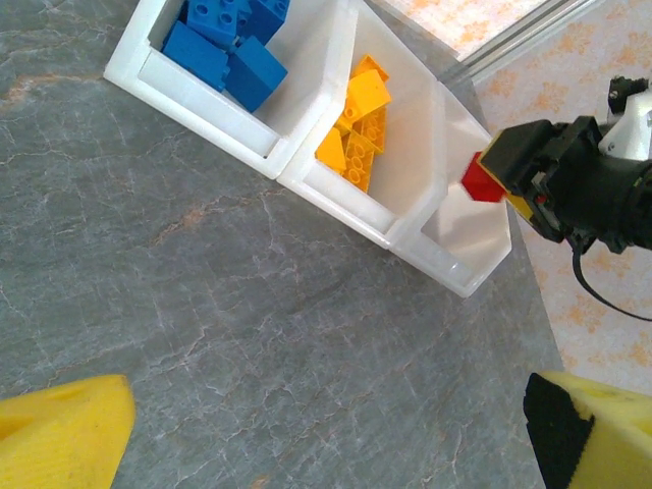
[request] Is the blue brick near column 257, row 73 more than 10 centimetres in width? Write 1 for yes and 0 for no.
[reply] 0
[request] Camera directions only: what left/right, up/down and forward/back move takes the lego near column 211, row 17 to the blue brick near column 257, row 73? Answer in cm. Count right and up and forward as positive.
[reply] +2.7, -2.6, +2.8
